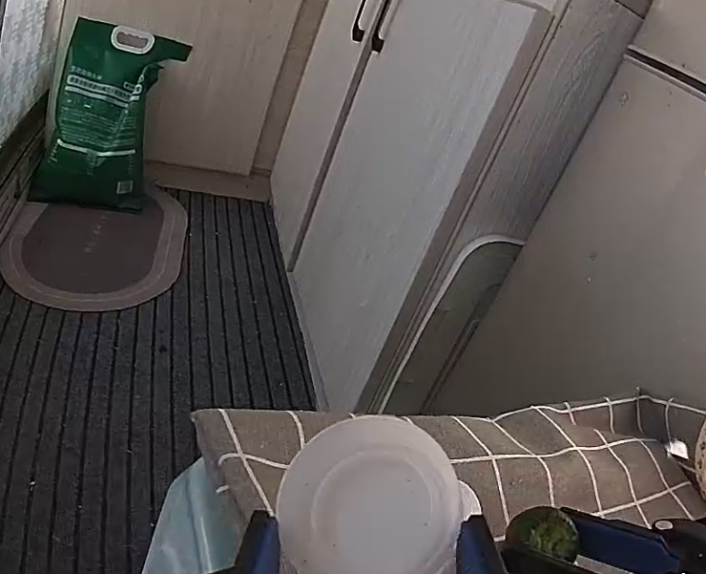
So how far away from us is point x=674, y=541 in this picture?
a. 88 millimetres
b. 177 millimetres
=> b. 177 millimetres
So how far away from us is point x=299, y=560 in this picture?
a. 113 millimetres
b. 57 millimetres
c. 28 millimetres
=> a. 113 millimetres
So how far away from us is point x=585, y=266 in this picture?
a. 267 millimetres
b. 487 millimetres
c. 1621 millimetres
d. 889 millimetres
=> b. 487 millimetres
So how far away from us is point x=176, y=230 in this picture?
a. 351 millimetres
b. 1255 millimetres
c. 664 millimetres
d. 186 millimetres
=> b. 1255 millimetres
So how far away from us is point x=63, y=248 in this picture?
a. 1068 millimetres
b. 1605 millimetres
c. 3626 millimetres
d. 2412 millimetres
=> a. 1068 millimetres
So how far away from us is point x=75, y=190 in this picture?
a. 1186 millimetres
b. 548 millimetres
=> a. 1186 millimetres
